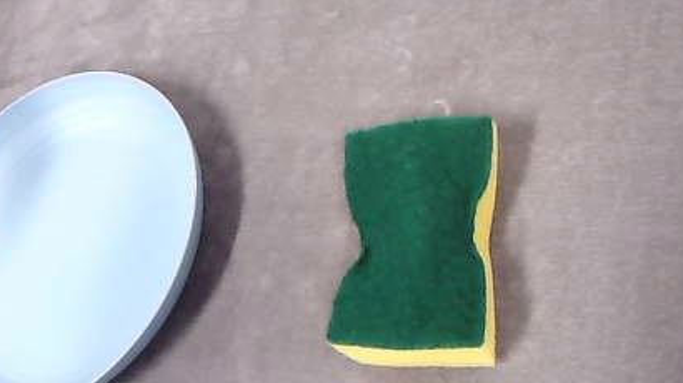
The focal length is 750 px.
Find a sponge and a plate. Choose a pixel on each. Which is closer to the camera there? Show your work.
Sponge: pixel (415, 240), depth ≈ 30.1 cm
Plate: pixel (50, 243), depth ≈ 42.6 cm
Comparison: 30.1 < 42.6
Closer to the camera: sponge
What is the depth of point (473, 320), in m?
0.284
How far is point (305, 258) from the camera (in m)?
0.361
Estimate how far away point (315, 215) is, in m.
0.366
